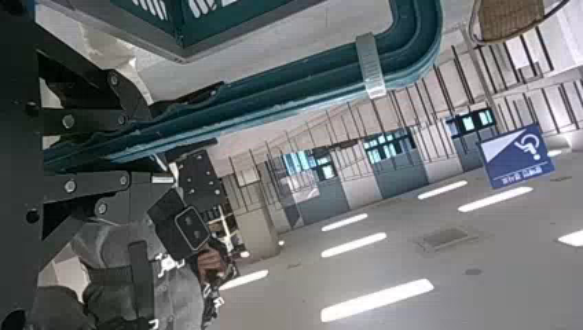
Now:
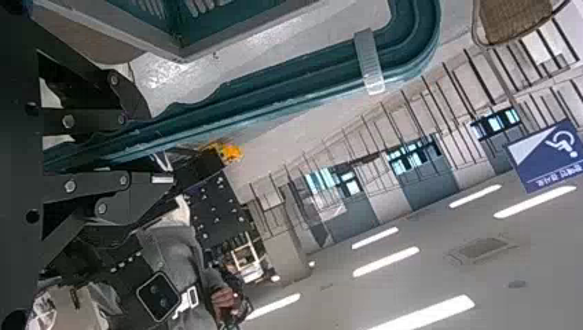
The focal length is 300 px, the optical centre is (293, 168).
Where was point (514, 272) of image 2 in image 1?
[472, 261]
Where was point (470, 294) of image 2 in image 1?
[431, 278]
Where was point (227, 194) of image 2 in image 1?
[205, 166]
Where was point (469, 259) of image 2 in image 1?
[432, 247]
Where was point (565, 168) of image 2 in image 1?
[528, 169]
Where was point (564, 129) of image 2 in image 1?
[532, 133]
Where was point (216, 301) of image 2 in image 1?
[202, 263]
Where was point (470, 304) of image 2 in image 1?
[430, 287]
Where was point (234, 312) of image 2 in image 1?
[220, 274]
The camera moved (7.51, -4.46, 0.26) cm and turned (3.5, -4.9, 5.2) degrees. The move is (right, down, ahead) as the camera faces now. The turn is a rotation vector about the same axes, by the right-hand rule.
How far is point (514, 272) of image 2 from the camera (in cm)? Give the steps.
In image 1: (472, 261)
Lens distortion: small
With the camera's turn undone = (472, 261) rotated by (-3.5, 4.9, -5.2) degrees = (522, 268)
Shift in x = 522 − 514 = 8 px, too small to triangulate
Depth ≈ 322.2 cm
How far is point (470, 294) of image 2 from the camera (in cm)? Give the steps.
In image 1: (431, 278)
Lens distortion: small
With the camera's turn undone = (431, 278) rotated by (-3.5, 4.9, -5.2) degrees = (478, 290)
Shift in x = 478 − 470 = 8 px, too small to triangulate
Depth ≈ 321.9 cm
